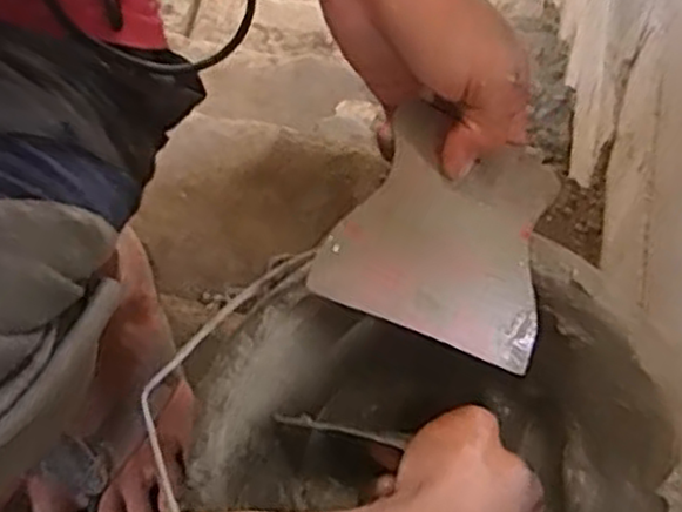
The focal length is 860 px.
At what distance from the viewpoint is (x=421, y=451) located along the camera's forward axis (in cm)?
40.7

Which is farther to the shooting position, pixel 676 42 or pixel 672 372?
pixel 676 42

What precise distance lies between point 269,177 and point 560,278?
21.09 inches

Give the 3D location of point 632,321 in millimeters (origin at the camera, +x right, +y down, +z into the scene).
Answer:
(150, 33, 435)

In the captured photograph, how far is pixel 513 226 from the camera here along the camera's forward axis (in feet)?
1.445

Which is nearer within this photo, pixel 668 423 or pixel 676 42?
pixel 668 423

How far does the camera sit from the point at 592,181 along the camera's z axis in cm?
92.3

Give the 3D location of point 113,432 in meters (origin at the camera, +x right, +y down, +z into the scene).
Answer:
(-0.146, 0.114, 0.561)

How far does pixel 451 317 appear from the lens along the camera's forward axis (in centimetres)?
42.7

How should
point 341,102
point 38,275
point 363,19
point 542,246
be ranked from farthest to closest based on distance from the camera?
point 341,102, point 542,246, point 363,19, point 38,275

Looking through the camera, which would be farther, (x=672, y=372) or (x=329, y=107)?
(x=329, y=107)

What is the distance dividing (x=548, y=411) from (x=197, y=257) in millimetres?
464

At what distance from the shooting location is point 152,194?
0.922m

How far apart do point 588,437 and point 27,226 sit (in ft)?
1.130

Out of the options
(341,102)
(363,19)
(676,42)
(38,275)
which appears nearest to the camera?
(38,275)

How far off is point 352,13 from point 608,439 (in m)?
0.276

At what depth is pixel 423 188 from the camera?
0.424 m

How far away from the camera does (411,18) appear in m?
0.380

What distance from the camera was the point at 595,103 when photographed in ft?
3.206

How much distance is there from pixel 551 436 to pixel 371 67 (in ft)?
0.880

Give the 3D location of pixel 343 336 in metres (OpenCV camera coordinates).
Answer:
(0.002, 0.050, 0.531)

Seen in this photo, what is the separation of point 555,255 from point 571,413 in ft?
0.383

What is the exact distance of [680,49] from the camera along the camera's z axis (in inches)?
27.83
